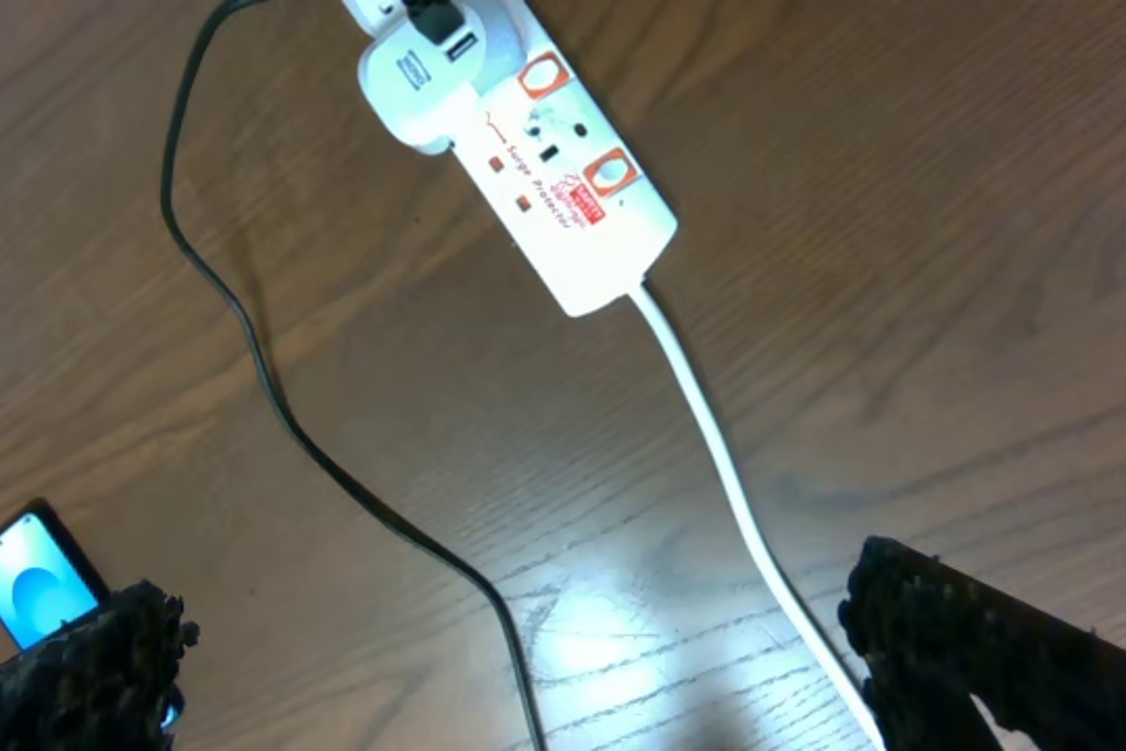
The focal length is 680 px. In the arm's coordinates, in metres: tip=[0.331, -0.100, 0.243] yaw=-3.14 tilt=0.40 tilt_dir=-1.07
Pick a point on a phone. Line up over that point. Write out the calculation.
Phone: pixel (42, 587)
Where the gripper would land: (583, 402)
Gap right in the picture ≈ -0.327 m
Gap up in the picture ≈ -0.126 m
Picture right, in the arm's axes = (cos(yaw), sin(yaw)) = (cos(-3.14), sin(-3.14)) = (-1.000, -0.002)
Picture up, in the arm's axes = (-sin(yaw), cos(yaw)) = (0.002, -1.000)
Move = gap right · picture right + gap up · picture up = -0.327 · (-1.000, -0.002) + (-0.126) · (0.002, -1.000) = (0.327, 0.127) m
New position = tip + move = (0.331, -0.100) + (0.327, 0.127) = (0.658, 0.027) m
Length of the move = √(0.327² + 0.127²) = 0.351 m
Lined up already (within 0.02 m)? 0.351 ≥ 0.02, so no
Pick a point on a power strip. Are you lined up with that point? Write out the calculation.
Power strip: pixel (547, 159)
Where the gripper would land: (583, 402)
Gap right in the picture ≈ -0.017 m
Gap up in the picture ≈ 0.115 m
Picture right, in the arm's axes = (cos(yaw), sin(yaw)) = (cos(-3.14), sin(-3.14)) = (-1.000, -0.002)
Picture up, in the arm's axes = (-sin(yaw), cos(yaw)) = (0.002, -1.000)
Move = gap right · picture right + gap up · picture up = -0.017 · (-1.000, -0.002) + 0.115 · (0.002, -1.000) = (0.017, -0.115) m
New position = tip + move = (0.331, -0.100) + (0.017, -0.115) = (0.348, -0.215) m
Length of the move = √(0.017² + (-0.115)²) = 0.116 m
Lined up (within 0.02 m)? 0.116 ≥ 0.02, so no
